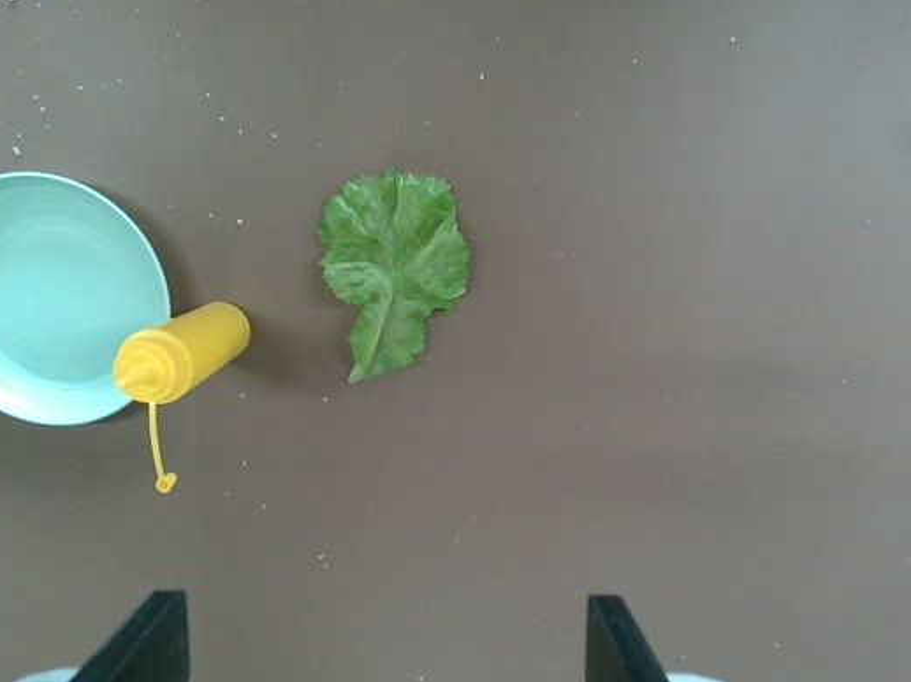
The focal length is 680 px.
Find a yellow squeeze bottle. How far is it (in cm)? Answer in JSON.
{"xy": [162, 361], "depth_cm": 40.3}
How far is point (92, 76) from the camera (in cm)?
50.9
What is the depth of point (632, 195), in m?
0.523
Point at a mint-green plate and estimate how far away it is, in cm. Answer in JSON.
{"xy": [37, 276], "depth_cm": 54.0}
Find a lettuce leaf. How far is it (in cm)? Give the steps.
Location: (396, 253)
Endpoints: (374, 175), (418, 351)
Apparent size = √((418 − 374)² + (351 − 175)²) = 181 px
Actual size ≈ 14.1 cm
Distance = focal length × actual size / apparent size = 680 × 14.1 / 181 = 53.0 cm
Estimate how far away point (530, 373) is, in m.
0.557
